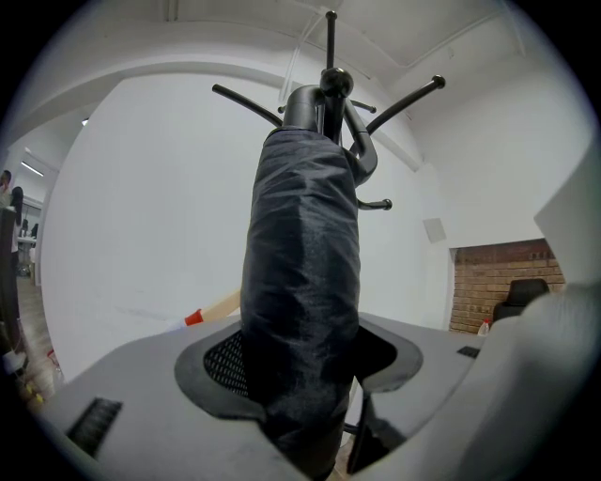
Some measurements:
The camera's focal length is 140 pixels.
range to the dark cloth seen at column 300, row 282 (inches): 2.5
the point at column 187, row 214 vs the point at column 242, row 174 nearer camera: point at column 187, row 214
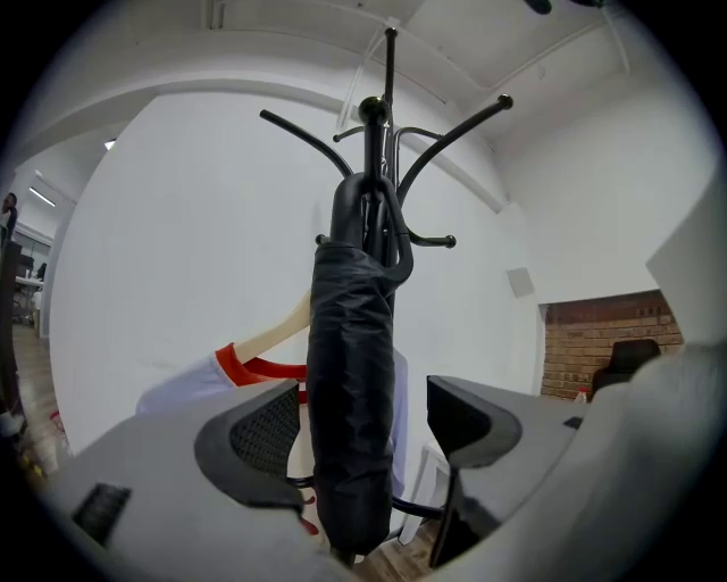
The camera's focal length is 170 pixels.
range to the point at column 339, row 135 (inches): 14.5
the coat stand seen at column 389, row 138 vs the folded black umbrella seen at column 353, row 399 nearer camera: folded black umbrella
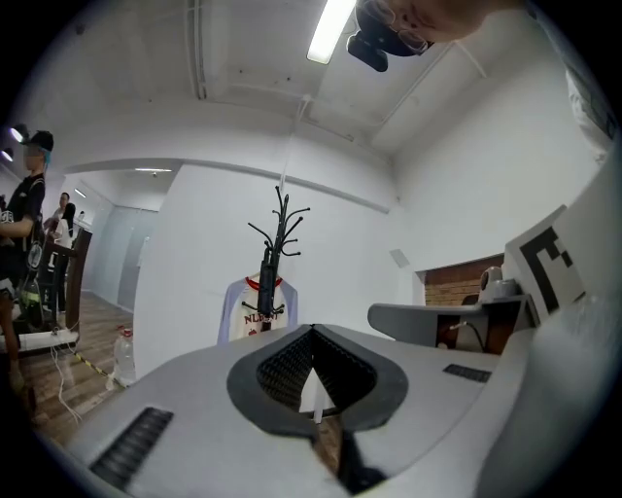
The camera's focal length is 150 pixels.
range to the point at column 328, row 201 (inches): 58.3
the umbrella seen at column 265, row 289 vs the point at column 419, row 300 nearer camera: umbrella seen at column 265, row 289
